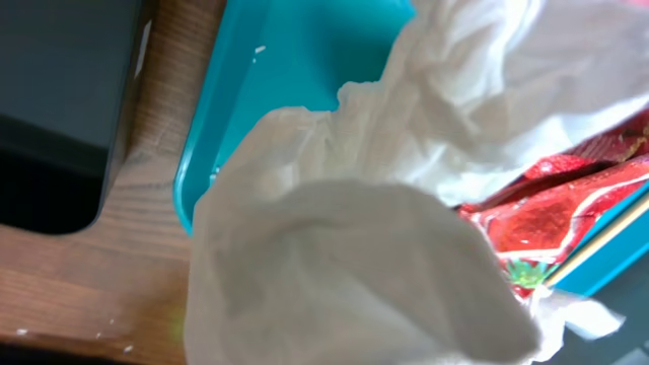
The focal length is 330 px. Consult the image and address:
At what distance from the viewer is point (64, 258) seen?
0.700ft

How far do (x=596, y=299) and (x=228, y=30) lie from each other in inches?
12.49

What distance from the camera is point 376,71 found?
0.532 feet

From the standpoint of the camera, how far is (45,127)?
0.17 m

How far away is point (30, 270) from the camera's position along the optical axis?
21.7 cm

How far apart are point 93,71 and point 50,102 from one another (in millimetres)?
29

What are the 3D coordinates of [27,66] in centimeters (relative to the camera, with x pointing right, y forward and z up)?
(-13.7, 15.0, 5.4)

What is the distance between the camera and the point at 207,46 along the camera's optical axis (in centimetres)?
15.4

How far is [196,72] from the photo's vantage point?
0.16 meters

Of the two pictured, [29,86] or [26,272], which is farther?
[26,272]

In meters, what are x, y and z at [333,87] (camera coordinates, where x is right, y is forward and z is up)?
(0.004, 0.165, 0.048)

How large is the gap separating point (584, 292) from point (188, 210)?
0.945 ft

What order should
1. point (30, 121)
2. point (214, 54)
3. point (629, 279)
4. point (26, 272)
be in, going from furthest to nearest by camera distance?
1. point (629, 279)
2. point (26, 272)
3. point (30, 121)
4. point (214, 54)

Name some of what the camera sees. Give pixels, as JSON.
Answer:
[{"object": "crumpled napkin", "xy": [345, 252]}]

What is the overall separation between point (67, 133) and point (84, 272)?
0.347 ft

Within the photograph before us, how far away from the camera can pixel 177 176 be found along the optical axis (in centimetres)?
16.7

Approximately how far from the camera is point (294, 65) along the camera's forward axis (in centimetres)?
15.8

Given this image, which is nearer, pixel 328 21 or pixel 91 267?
pixel 328 21
